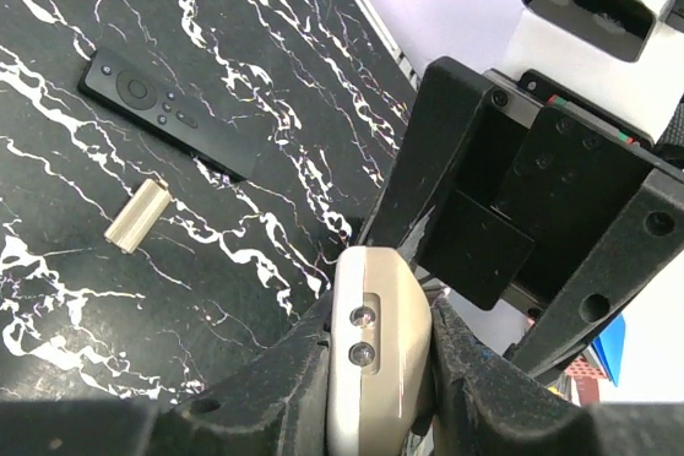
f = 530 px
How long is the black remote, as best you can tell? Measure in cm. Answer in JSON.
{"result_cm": 15.1}
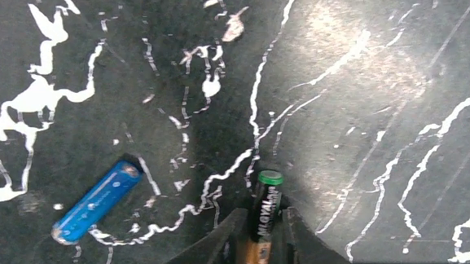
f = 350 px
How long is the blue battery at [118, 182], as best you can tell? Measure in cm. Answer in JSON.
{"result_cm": 4.4}
